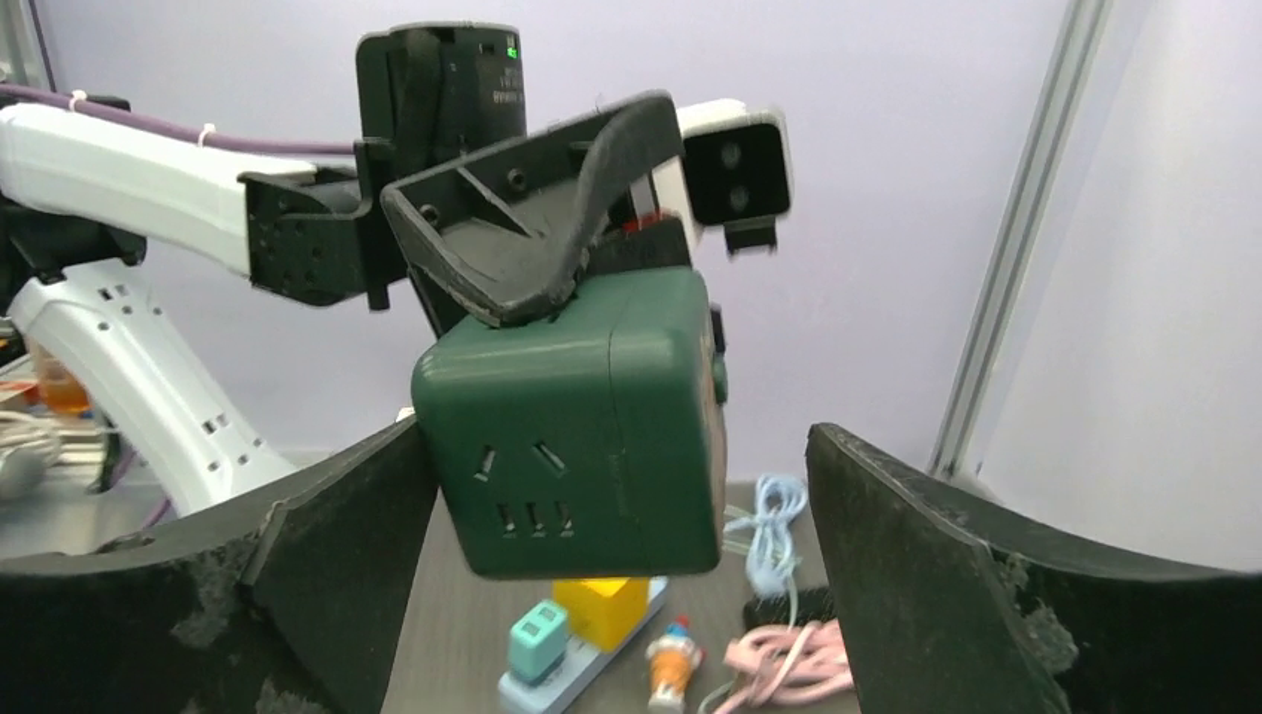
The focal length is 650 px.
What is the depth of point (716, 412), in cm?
14.3
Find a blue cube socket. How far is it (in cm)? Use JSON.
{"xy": [540, 631], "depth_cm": 45.6}
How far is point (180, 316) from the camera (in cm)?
68.4
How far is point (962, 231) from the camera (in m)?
0.781
